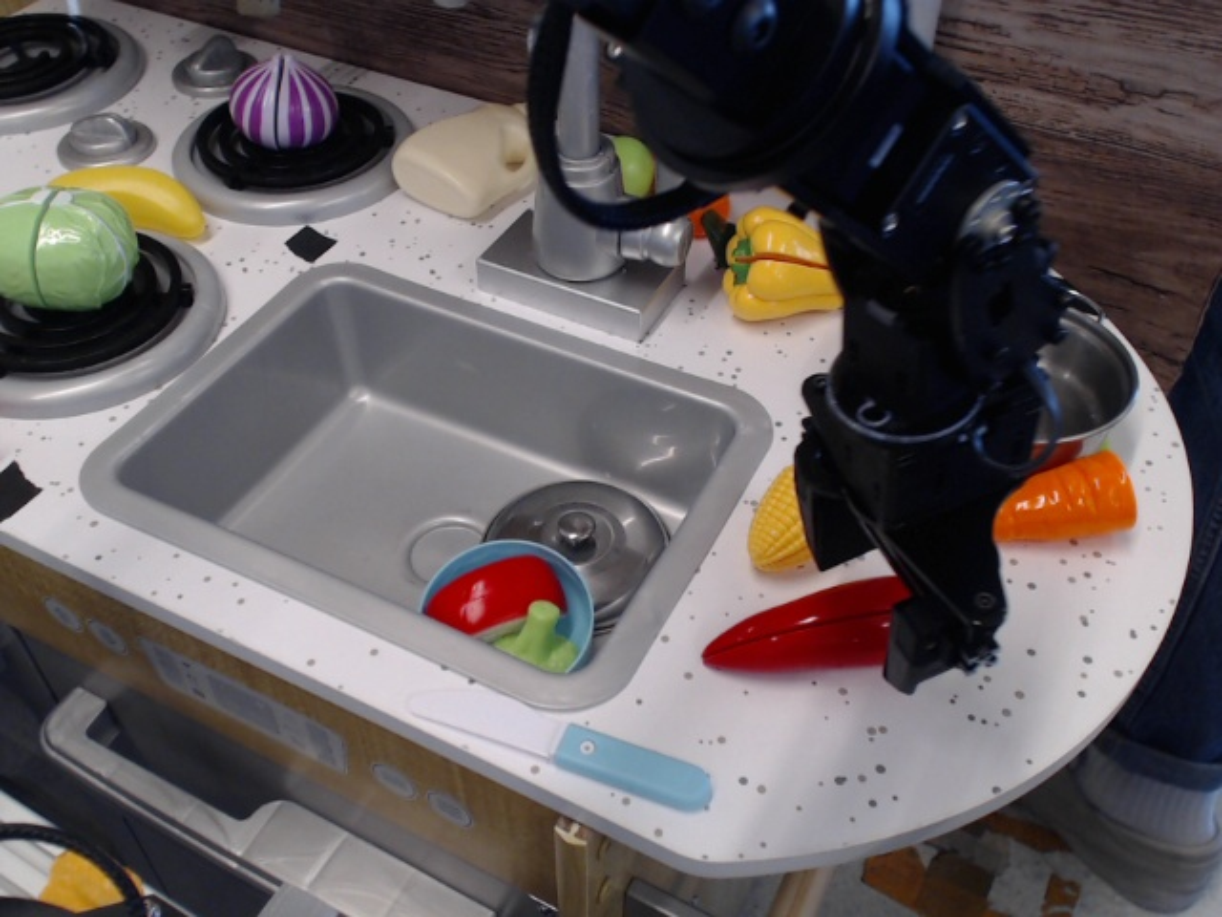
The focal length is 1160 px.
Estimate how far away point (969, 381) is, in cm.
27.9
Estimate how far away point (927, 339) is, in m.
0.269
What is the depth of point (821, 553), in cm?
39.9
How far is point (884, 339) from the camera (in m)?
0.282
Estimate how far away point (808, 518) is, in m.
0.387
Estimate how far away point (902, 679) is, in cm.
35.4
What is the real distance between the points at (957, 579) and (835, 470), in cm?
6.4
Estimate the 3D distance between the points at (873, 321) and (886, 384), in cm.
1.9
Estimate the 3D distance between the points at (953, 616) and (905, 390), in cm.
6.8
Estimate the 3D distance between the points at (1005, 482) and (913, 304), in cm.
8.1
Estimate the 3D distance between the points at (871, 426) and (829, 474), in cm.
7.2
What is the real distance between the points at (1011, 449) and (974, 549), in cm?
2.9
